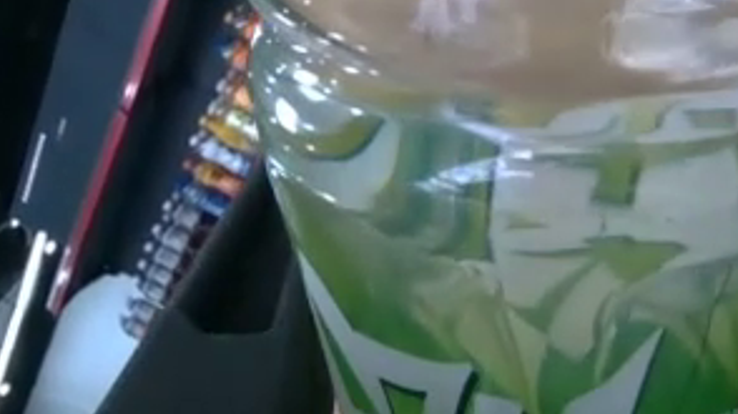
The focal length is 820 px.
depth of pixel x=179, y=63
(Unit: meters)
2.21

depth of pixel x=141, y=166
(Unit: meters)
2.40

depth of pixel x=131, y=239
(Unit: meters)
2.53

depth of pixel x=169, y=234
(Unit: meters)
2.42

